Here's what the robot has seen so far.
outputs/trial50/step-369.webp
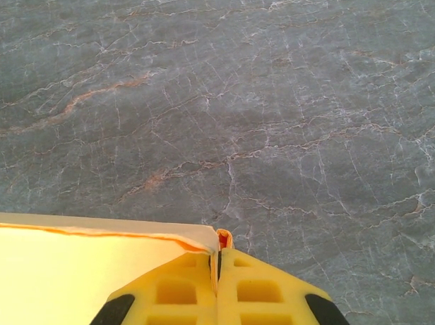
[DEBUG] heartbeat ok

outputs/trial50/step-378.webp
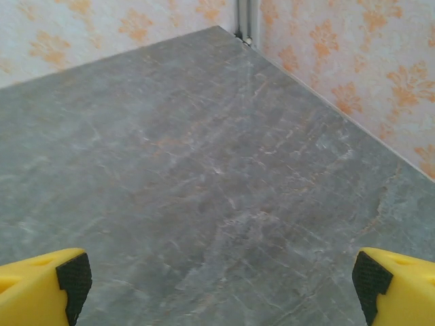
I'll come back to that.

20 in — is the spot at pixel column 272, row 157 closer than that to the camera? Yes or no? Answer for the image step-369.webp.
yes
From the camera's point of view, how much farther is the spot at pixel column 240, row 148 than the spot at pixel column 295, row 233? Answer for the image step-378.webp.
2.8 in
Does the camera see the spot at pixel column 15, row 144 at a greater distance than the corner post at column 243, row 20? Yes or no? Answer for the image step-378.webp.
no
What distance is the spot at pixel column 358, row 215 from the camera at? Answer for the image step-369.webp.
7.7 in
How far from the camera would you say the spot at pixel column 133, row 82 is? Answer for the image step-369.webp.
10.0 in
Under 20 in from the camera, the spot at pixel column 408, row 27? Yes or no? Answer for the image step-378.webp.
yes
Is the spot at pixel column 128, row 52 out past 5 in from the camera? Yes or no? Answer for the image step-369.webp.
yes
